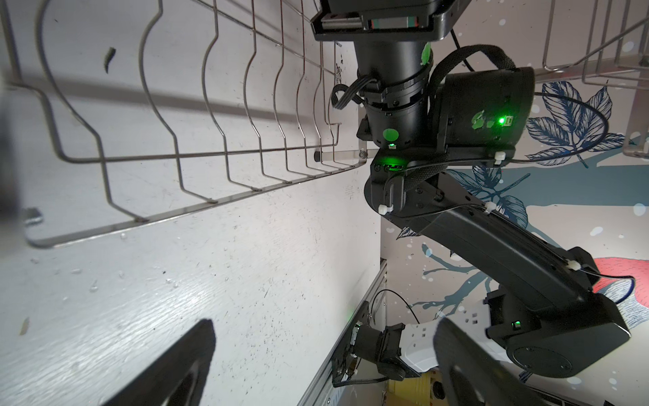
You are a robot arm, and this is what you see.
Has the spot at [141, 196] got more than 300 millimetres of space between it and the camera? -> no
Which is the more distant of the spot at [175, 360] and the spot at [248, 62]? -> the spot at [248, 62]
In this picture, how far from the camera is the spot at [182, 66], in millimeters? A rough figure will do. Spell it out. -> one hundred seventy-seven millimetres
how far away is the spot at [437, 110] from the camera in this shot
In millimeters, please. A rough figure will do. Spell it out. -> one hundred ninety-seven millimetres
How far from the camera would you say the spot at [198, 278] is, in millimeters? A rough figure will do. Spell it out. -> two hundred three millimetres
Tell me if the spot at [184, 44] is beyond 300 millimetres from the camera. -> no
